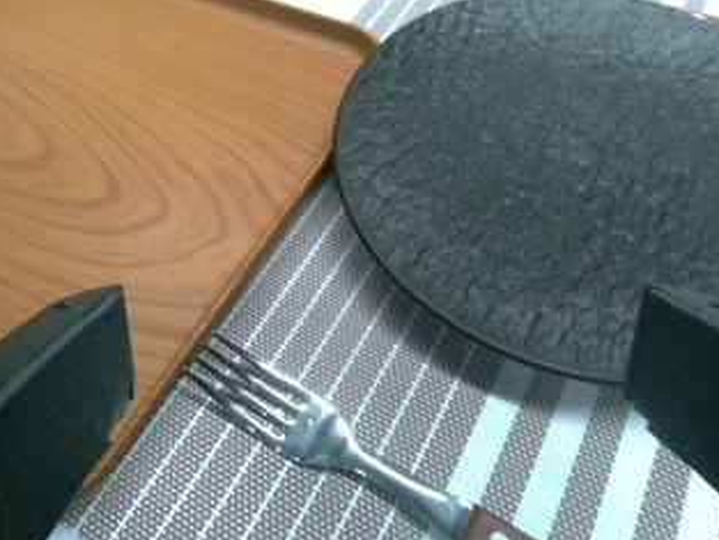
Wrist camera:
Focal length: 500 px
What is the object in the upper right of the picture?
It is a round, dark plate with a textured surface.
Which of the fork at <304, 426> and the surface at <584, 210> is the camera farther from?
the surface at <584, 210>
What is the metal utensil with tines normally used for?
It is normally used for picking up food and bringing it to the mouth.
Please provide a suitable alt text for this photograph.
A robot gripper's view of tableware and a wood-grain tray arranged on a striped woven surface.
